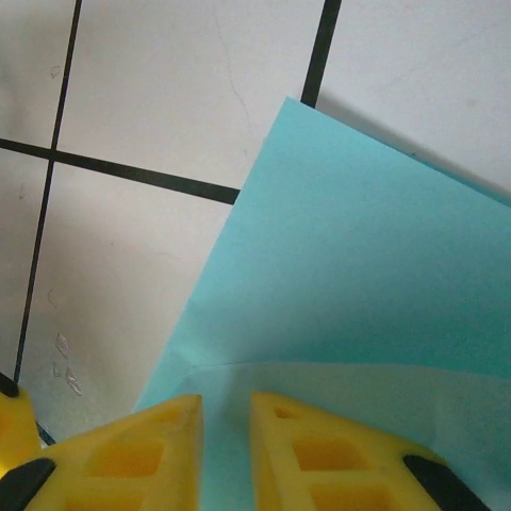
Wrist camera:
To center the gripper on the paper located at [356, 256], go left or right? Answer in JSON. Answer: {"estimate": "right"}
